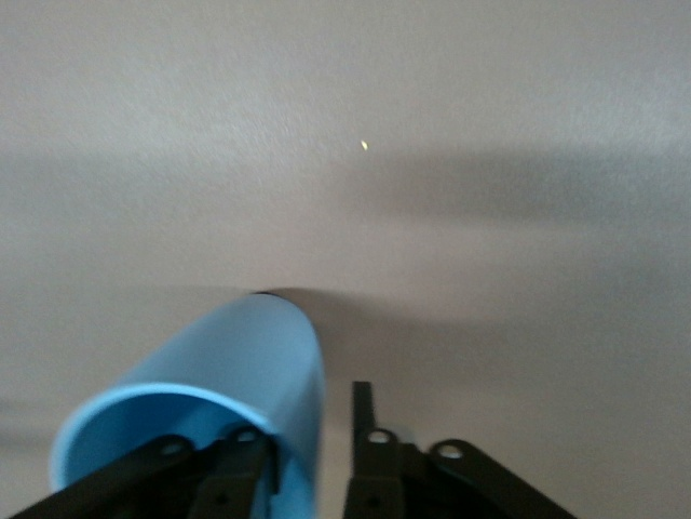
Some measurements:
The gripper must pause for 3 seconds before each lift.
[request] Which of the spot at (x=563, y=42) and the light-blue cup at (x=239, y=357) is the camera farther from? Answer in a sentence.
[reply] The spot at (x=563, y=42) is the more distant one.
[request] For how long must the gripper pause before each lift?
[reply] 3 seconds
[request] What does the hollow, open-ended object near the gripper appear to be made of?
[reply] Apparently plastic
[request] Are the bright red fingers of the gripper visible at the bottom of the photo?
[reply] The gripper's fingers are visible there, but they are black rather than red.
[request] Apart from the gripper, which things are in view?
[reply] A light-blue cup and a tiny pale speck on a greyish surface
